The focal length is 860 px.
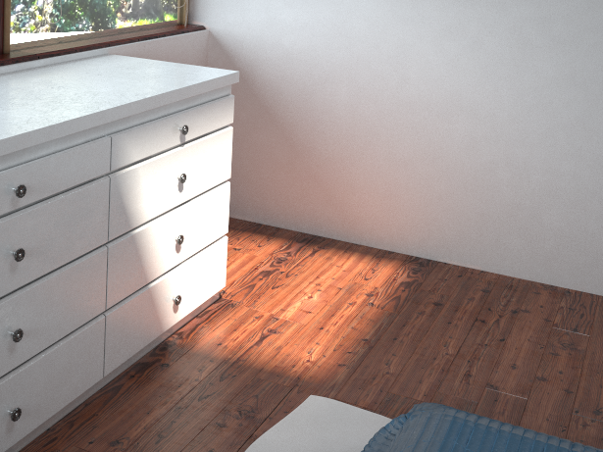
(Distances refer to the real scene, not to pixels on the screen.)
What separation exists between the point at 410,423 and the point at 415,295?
4.51ft

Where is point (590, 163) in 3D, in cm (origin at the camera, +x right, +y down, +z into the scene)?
(117, -25, 351)

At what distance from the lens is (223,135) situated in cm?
313

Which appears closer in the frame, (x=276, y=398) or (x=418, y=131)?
(x=276, y=398)

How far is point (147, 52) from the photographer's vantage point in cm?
360

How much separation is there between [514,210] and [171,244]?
153 centimetres

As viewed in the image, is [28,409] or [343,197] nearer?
[28,409]

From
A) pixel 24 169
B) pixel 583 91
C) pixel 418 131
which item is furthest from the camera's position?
pixel 418 131

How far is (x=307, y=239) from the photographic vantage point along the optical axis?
13.3 feet

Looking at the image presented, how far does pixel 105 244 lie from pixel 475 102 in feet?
5.72

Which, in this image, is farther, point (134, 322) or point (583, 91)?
point (583, 91)

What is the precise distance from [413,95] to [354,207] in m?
0.60

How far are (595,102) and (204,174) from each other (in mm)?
1596

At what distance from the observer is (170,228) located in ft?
9.58

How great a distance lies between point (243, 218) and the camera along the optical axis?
426 cm

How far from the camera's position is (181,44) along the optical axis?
12.6 ft

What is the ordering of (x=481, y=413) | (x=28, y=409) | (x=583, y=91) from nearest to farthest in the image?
(x=28, y=409) → (x=481, y=413) → (x=583, y=91)

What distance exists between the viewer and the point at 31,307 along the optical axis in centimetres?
235

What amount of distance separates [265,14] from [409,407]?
6.29ft

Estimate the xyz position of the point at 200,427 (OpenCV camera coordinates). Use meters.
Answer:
(-0.29, 0.55, 2.65)

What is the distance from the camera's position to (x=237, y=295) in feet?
11.4

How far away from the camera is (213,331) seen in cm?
319

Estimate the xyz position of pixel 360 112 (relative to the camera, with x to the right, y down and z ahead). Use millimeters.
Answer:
(265, -501, 3847)
